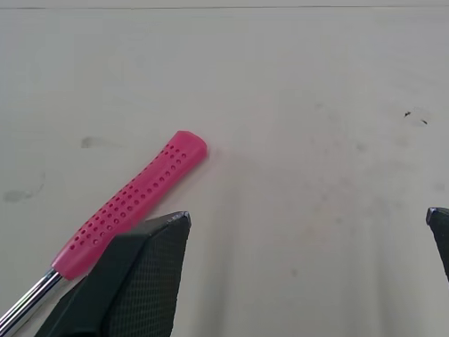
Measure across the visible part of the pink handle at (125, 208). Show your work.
Physical size ≈ 9.9 cm
Edge pixels: (60, 273), (199, 137)
Apparent size = √((199 - 60)² + (273 - 137)²) = 194 px
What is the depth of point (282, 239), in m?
0.178
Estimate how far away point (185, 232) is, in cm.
10.0
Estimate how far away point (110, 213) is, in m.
0.183
